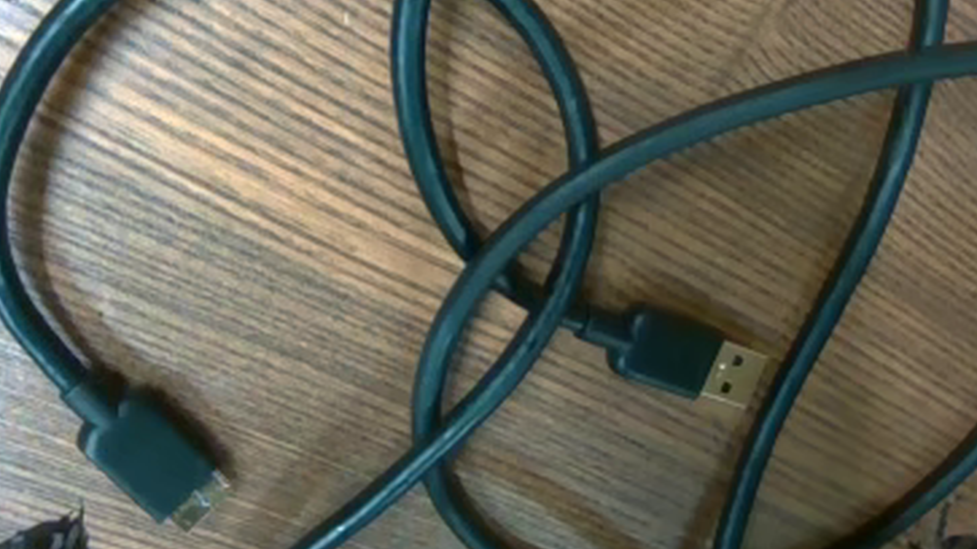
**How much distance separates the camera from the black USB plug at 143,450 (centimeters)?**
15.5 cm

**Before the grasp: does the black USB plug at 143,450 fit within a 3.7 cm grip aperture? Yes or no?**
yes

